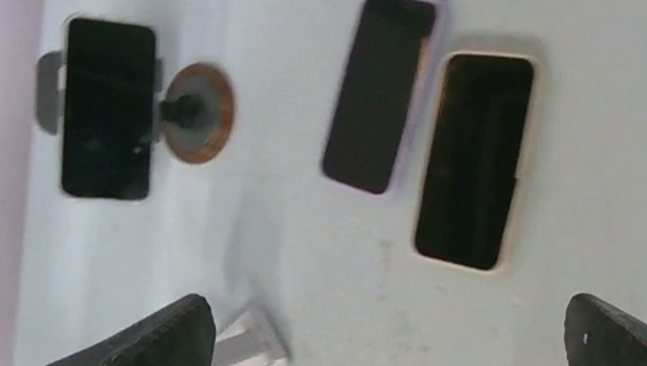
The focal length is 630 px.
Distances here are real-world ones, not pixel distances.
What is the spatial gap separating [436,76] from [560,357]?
0.216m

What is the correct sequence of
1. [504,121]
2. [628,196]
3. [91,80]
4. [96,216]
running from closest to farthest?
[628,196]
[504,121]
[91,80]
[96,216]

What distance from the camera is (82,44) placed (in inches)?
20.92

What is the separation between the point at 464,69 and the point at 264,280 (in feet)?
0.815

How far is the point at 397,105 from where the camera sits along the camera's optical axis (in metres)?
0.470

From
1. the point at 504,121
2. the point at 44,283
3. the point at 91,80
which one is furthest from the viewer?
the point at 44,283

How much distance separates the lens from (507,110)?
0.418m

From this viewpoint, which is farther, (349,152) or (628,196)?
(349,152)

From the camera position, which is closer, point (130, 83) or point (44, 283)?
point (130, 83)

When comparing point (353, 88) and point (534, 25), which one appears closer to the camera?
point (534, 25)

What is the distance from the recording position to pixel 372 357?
0.479 m

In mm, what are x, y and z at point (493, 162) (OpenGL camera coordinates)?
(116, 14, -421)

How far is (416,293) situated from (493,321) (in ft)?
0.208

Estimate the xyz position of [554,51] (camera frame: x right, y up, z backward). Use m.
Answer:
(0.155, 0.088, -0.413)

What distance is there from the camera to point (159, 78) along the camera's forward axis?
54.5 cm

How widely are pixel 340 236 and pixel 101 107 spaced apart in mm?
220

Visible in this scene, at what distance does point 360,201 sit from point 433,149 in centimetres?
7.9

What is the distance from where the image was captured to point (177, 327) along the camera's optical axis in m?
0.127

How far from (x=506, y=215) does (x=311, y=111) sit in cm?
19.6

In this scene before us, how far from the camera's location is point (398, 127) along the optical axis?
46.7 cm

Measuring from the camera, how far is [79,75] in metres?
0.531

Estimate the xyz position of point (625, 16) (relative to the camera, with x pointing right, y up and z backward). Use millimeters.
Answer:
(191, 105, -387)

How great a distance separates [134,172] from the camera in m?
0.537
